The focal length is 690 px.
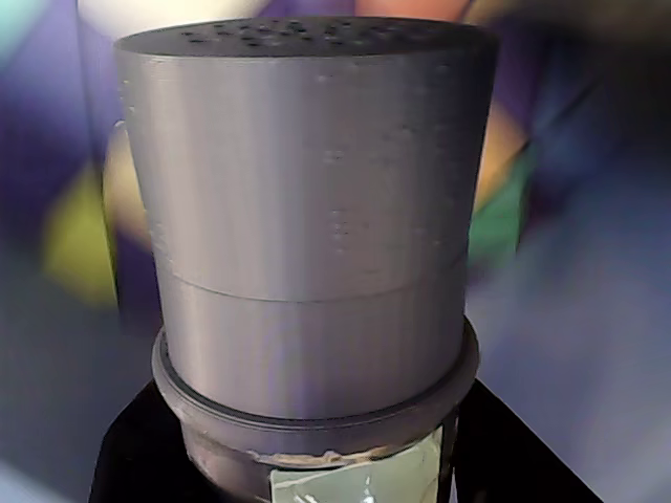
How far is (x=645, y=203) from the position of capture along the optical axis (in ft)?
0.56

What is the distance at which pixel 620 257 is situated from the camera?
0.18 meters

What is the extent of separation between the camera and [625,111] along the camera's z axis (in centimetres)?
15.9

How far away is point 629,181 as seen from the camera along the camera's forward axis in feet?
0.55
